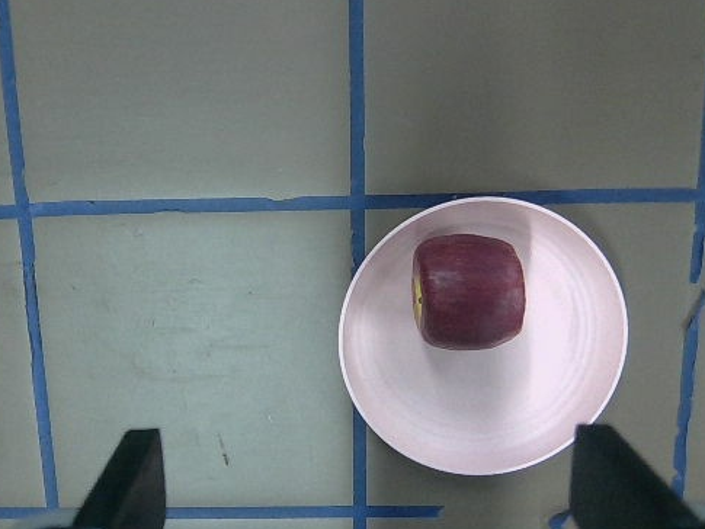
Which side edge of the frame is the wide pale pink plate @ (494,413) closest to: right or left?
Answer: right
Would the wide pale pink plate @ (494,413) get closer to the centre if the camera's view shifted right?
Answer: yes
